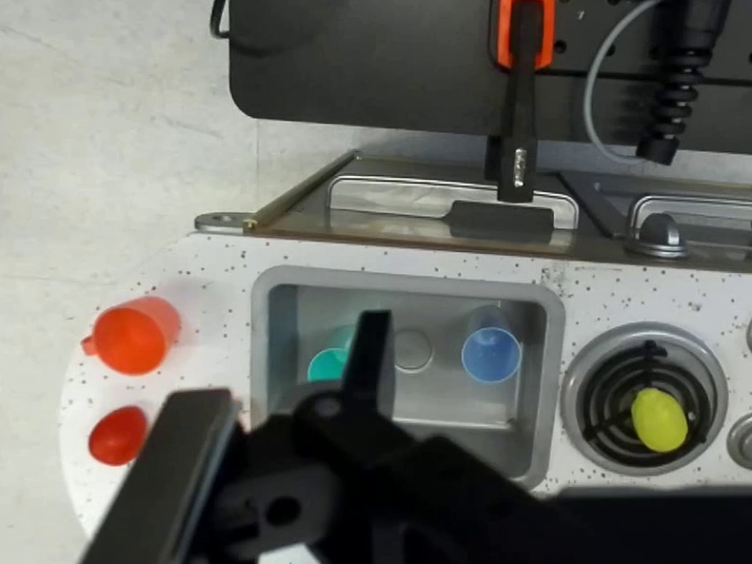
the orange cup near column 135, row 330 span across - 5.6 cm
range to the yellow lemon near column 660, row 420 - 52.5 cm
breadth of the yellow lemon near column 660, row 420 - 3.8 cm
the blue cup near column 490, row 357 depth estimate - 56.3 cm
measured depth of the orange cup near column 135, row 330 - 53.6 cm
